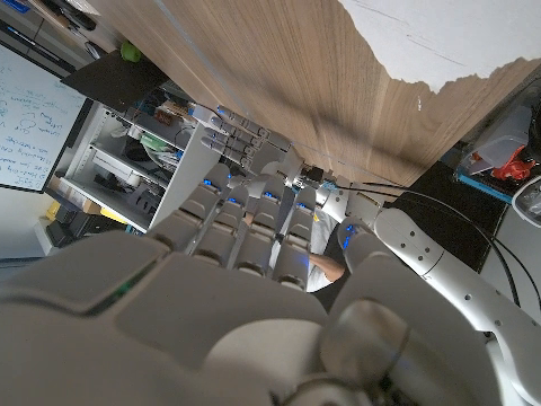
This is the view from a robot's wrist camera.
Using depth, how far is the spot at (325, 161) from the paper towel at (435, 41)?
A. 3.3 feet
B. 1.8 feet
B.
i need the depth for the paper towel at (435, 41)
A. 0.7 feet
B. 1.3 feet
A.
Checking: how far is the spot at (173, 201) from my camera right now?
A. 6.2 feet
B. 10.3 feet
A.
is the spot at (528, 238) further away than 2 feet from cam
A. No
B. Yes
B.
For this image, determine the depth of the spot at (33, 170).
A. 1.8 feet
B. 6.0 feet
C. 1.0 feet
D. 3.3 feet
B.
